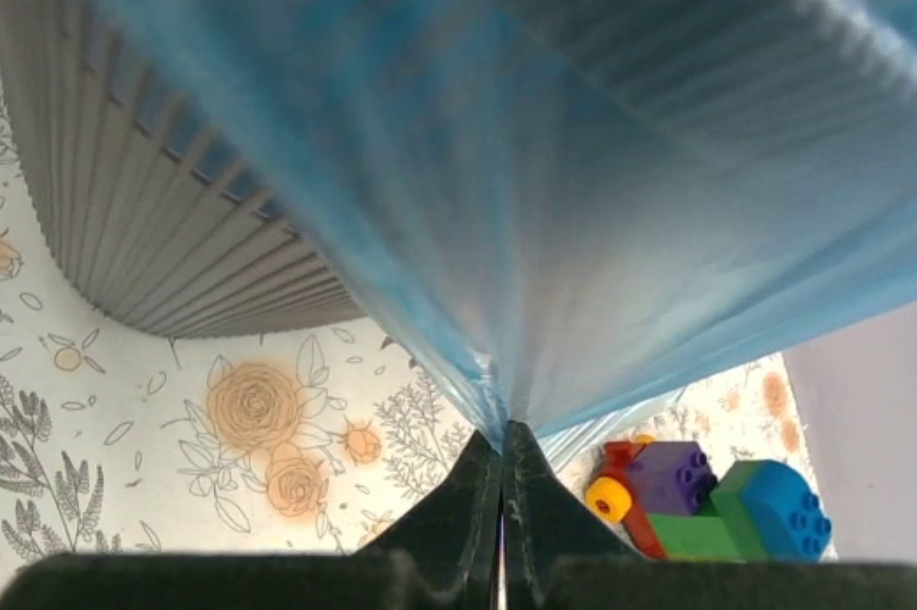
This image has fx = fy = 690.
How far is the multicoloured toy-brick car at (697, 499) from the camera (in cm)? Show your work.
Actual span ≈ 13.3 cm
Opposite edges: (586, 495), (819, 505)
Span in the image = √((819 − 586)² + (505 − 495)²) = 233 px
Distance = focal length × actual span ÷ span in the image = 690 × 13.3 ÷ 233 = 39.4 cm
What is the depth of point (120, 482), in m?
0.275
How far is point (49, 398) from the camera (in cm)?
26.5
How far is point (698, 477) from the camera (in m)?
0.400
